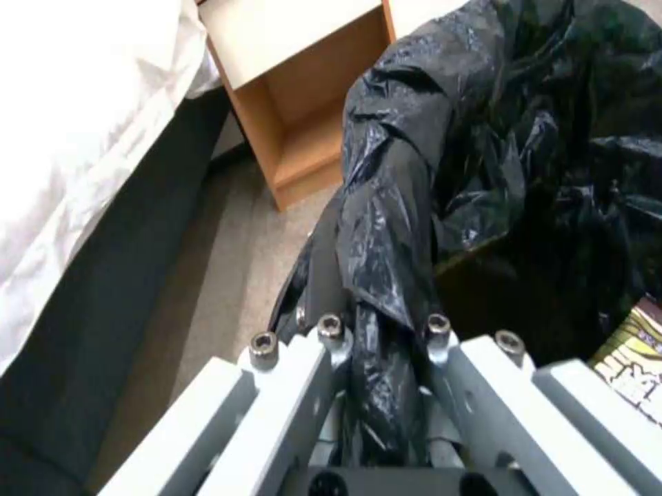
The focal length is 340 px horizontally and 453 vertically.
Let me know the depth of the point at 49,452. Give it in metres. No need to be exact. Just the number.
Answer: 0.35
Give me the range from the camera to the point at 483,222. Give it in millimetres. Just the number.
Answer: 164
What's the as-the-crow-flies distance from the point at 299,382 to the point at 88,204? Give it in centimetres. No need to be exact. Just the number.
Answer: 47
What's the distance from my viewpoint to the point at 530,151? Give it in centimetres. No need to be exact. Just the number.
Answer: 18
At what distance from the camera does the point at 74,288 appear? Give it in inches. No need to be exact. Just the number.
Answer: 16
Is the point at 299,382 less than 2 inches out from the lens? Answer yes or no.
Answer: no
